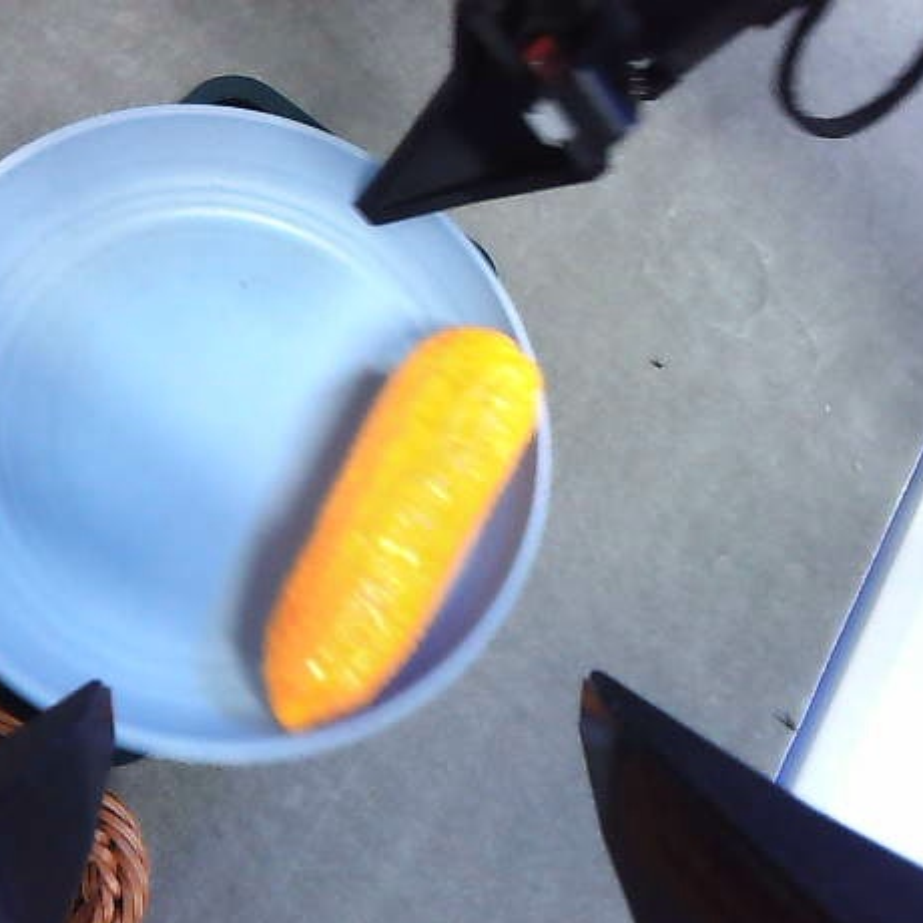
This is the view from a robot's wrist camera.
1. tool tip to the plate located at (x=97, y=402), distance please
Around 21.9 cm to the plate located at (x=97, y=402).
2. I want to know how far the corn located at (x=396, y=522) is from the camera.
Roughly 28.2 cm from the viewpoint.
3. Work out how far left or right the corn located at (x=396, y=522) is from the claw.
I'd say 1.3 cm right.
